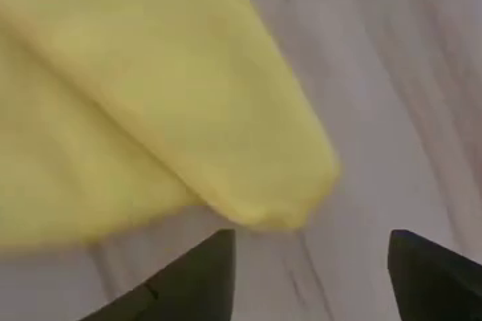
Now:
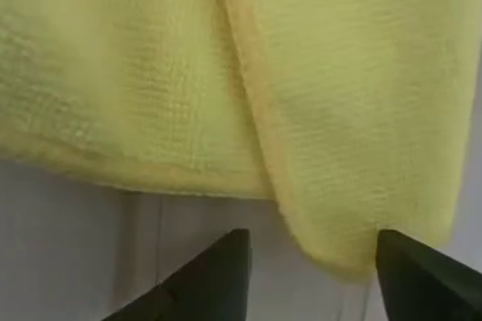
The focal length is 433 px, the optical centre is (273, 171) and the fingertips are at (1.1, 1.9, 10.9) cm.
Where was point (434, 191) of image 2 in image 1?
[309, 151]
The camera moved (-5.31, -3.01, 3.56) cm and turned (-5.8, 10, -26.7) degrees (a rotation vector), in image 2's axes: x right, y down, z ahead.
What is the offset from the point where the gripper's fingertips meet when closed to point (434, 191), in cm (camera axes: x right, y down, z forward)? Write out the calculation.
In image 1: (309, 151)
Lens distortion: small
Without the rotation = (309, 151) rotated by (5.8, -10, 26.7) degrees = (251, 109)
Shift in x = 251 - 434 = -183 px
Pixels from centre = 251 - 273 = -22 px
Depth = (focal length · move right - pixels from centre · move ahead) / shift = (433 · (-5.31) - (-22) · 3.56) / (-183) = (-2299.23 - (-78.32)) / (-183) = -2220.91 / (-183) = 12.1 cm
Right of the camera = (x - centre x) · depth / focal length = (434 - 273) · 12.1 / 433 = 4.5 cm
Down from the camera = (y - centre y) · depth / focal length = (191 - 171) · 12.1 / 433 = 0.6 cm
Offset = (right, down, depth) - fingertips = (4.5, 0.6, 12.1) - (1.1, 1.9, 10.9) = (3.4, -1.3, 1.2) cm
Between the fingers? no
